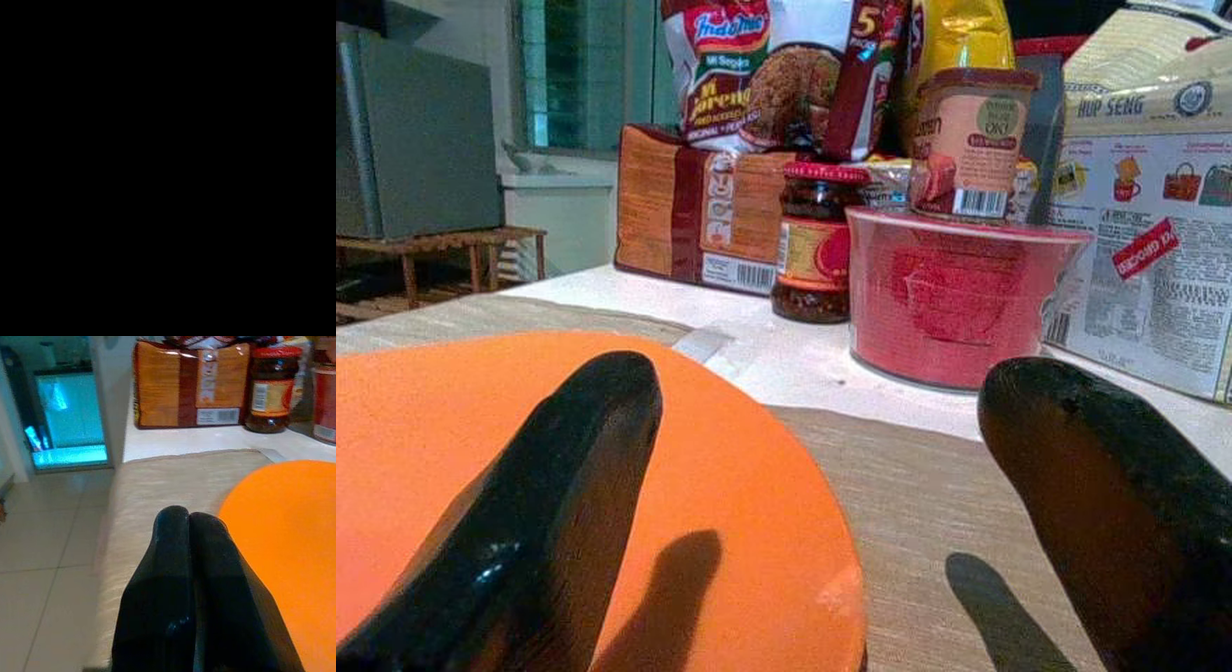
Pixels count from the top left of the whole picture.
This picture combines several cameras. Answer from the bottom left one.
Is the plate at (309,546) nearer the camera than the point at (223,453), or is it the reverse?
The plate at (309,546)
Looking from the camera, how much further away is the point at (242,377) than the point at (152,487)? Roughly is fine.
About 0.14 meters
Any idea how far the plate at (309,546) is from the point at (274,469)? Roughly is fine.
About 0.09 meters
Looking at this photo, is the point at (150,490) farther from the camera than the point at (282,429)?
No
Is it the case that the point at (274,469) lies farther from the camera than the point at (204,450)?
No
What's the straight distance from the point at (150,490) over to the point at (242,377)? Roughly is fine.
About 0.26 meters
